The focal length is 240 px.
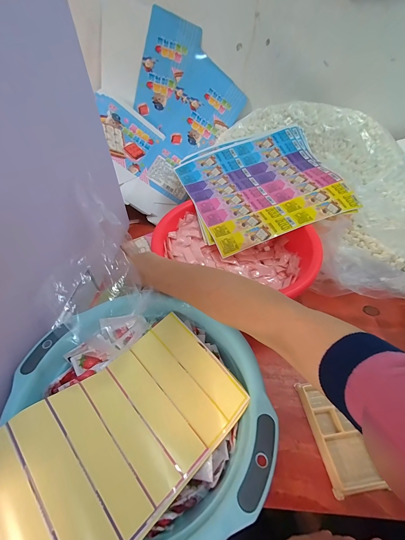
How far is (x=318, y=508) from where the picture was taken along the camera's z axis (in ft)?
1.000

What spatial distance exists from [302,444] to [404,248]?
0.474 m

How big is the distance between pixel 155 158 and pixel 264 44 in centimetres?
41.7

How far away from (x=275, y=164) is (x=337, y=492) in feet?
2.112

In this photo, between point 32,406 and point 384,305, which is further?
point 384,305

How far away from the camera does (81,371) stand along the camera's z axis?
351 mm

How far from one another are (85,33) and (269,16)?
17.96 inches

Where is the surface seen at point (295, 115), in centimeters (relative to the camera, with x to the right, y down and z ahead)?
(25.8, -42.9, 68.2)

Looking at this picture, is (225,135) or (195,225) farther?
(225,135)

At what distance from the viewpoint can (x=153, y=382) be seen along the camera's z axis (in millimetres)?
347

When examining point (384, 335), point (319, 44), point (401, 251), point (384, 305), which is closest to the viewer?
point (384, 335)

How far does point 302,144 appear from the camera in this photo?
66.1 centimetres

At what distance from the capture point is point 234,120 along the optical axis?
74.6 centimetres

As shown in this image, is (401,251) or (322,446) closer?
(322,446)

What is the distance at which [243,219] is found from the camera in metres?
0.533

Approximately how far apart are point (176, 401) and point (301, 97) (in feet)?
2.807

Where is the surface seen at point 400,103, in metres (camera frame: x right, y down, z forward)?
(0.604, -0.509, 0.747)

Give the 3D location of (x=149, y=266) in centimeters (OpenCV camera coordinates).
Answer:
(-7.9, -0.5, 36.9)

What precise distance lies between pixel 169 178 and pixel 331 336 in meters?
0.619

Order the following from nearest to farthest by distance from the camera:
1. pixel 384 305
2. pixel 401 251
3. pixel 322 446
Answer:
pixel 322 446, pixel 384 305, pixel 401 251

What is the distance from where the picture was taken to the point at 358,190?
1.913 ft

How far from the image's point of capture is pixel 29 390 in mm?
307

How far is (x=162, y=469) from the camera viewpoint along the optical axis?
28.1cm
